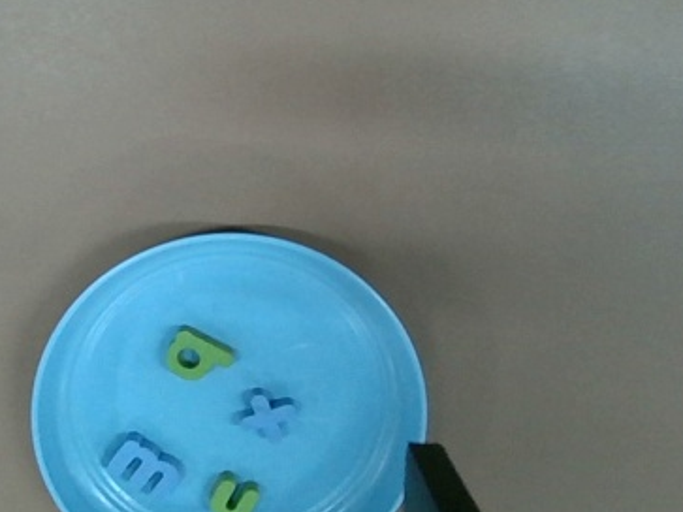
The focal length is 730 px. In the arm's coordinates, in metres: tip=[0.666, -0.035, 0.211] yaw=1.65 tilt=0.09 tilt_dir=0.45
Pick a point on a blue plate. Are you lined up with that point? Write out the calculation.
Blue plate: pixel (232, 388)
Spot straight below the gripper: (202, 262)
Gap right in the image ≈ 0.014 m
Gap up in the image ≈ -0.070 m
Image right, in the arm's axes = (cos(yaw), sin(yaw)) = (cos(1.65), sin(1.65)) = (-0.079, 0.997)
Image up, in the arm's axes = (-sin(yaw), cos(yaw)) = (-0.997, -0.079)
Move = gap right × image right + gap up × image up = 0.014 × (-0.079, 0.997) + (-0.070) × (-0.997, -0.079) = (0.069, 0.019) m
Target = tip + move = (0.666, -0.035) + (0.069, 0.019) = (0.735, -0.016) m
Length of the move = √(0.069² + 0.019²) = 0.072 m
Lined up (within 0.02 m)? 0.072 ≥ 0.02, so no
